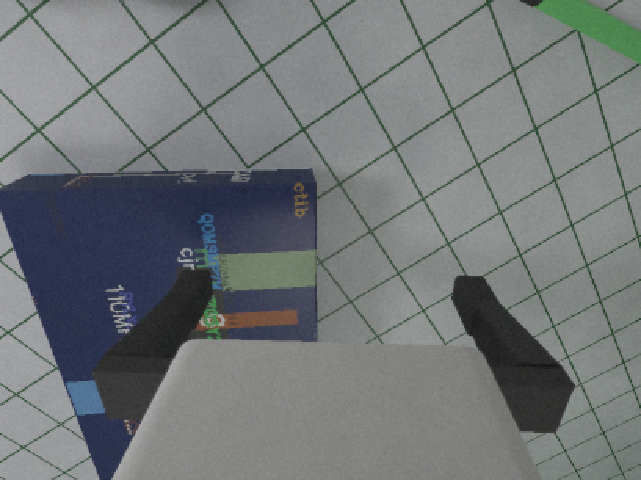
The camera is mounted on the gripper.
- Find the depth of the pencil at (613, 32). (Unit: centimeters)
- around 14.8 centimeters
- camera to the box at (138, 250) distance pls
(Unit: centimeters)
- around 15.3 centimeters
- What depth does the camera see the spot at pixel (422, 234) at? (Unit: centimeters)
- around 18.9 centimeters
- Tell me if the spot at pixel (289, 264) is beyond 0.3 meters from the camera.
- no
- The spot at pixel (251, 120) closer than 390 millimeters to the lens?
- yes
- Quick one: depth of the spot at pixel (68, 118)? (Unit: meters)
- around 0.151 meters
